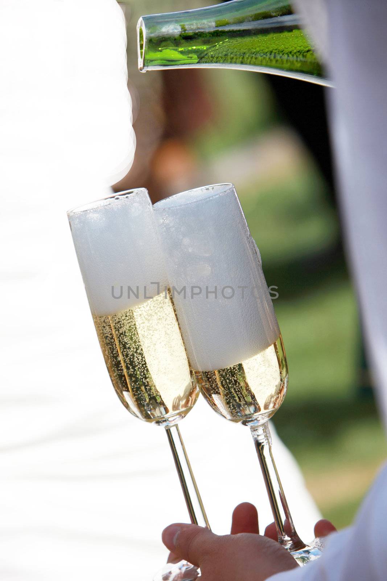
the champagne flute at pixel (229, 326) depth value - 512 mm
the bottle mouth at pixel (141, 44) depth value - 517 mm
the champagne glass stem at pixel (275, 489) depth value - 518 mm
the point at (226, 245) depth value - 510 mm
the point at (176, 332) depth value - 537 mm
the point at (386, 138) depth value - 389 mm
